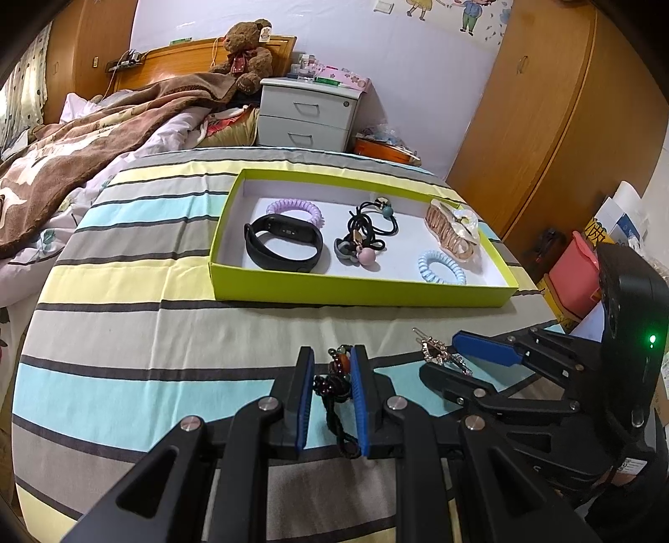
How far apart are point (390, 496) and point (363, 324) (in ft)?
0.392

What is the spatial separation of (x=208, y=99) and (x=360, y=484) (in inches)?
41.58

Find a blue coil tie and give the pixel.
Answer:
(441, 267)

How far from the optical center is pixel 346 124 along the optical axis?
0.870 meters

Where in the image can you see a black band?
[284, 244]

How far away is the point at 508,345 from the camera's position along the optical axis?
14.9 centimetres

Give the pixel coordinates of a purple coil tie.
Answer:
(297,211)

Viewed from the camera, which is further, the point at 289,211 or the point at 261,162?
the point at 261,162

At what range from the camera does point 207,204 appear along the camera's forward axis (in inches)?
9.30

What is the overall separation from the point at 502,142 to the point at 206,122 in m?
1.130

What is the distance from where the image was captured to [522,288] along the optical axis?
0.893ft

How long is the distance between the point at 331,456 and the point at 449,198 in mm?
427

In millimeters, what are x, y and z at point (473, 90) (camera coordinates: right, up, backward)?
(785, 1087, -939)

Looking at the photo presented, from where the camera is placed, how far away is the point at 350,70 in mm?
1009

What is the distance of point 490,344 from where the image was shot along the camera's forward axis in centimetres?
15.9

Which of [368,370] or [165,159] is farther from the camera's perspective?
[165,159]

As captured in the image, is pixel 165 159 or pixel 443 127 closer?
pixel 165 159

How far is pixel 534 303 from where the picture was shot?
0.258 m

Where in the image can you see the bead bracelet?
[336,375]

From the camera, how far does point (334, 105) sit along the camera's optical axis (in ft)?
2.678

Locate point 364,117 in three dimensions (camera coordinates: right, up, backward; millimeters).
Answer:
(189, 948, -1194)
